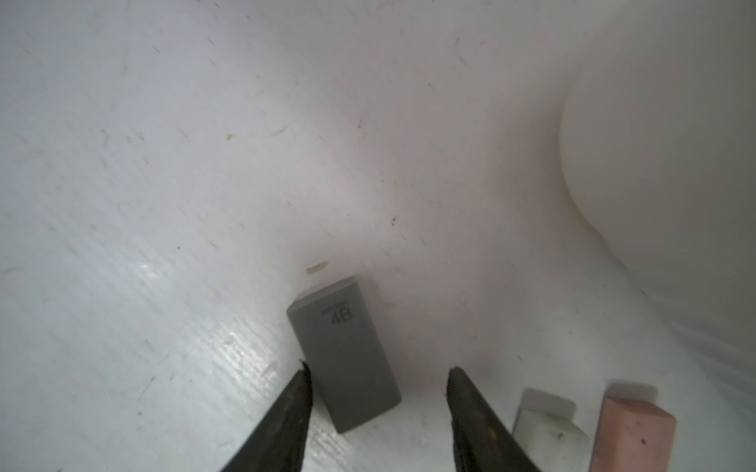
(1) The pink eraser @ <636, 426>: lateral and vertical shift needed to align the TCP? Round it.
Solution: Just 4 in right and 1 in down.
